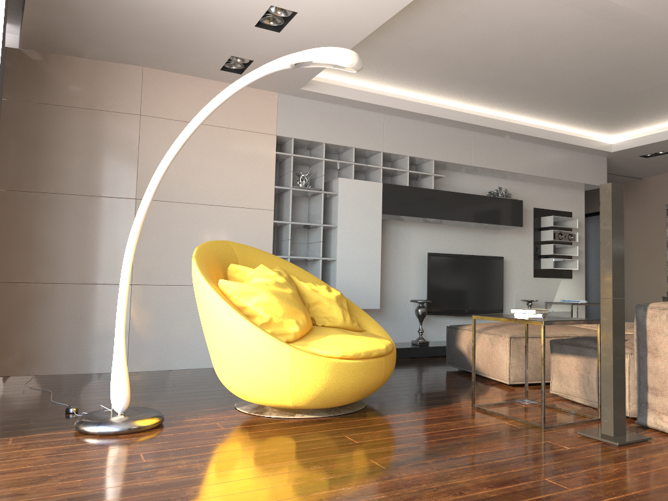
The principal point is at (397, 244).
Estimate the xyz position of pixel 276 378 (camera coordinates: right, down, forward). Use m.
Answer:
(-0.59, 0.66, 2.83)

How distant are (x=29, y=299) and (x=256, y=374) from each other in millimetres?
2593

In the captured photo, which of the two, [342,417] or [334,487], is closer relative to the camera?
[334,487]

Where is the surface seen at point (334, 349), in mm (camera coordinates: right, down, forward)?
(-333, 557, 3040)

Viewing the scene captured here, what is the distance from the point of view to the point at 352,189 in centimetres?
568

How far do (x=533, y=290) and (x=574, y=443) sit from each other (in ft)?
15.5

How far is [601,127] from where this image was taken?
22.8 ft

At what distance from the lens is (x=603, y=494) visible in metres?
2.06

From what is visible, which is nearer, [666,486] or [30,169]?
[666,486]

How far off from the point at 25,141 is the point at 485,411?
395 cm

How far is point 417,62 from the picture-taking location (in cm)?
503

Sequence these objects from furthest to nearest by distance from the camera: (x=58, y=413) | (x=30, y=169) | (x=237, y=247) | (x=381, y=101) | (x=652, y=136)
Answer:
(x=652, y=136)
(x=381, y=101)
(x=30, y=169)
(x=237, y=247)
(x=58, y=413)

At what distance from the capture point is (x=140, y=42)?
4267 millimetres

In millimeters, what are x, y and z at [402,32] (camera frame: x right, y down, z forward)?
(41, -1644, 4452)

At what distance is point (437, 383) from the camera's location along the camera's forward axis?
432 centimetres

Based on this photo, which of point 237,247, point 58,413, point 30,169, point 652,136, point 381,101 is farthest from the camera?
point 652,136

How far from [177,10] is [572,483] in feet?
11.8

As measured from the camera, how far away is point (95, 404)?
337cm

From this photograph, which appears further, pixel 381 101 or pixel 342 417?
pixel 381 101

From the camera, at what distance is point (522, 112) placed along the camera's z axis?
6.41 m

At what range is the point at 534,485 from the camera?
2.13 metres

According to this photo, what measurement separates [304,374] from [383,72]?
3.33 meters

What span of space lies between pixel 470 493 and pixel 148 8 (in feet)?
11.5
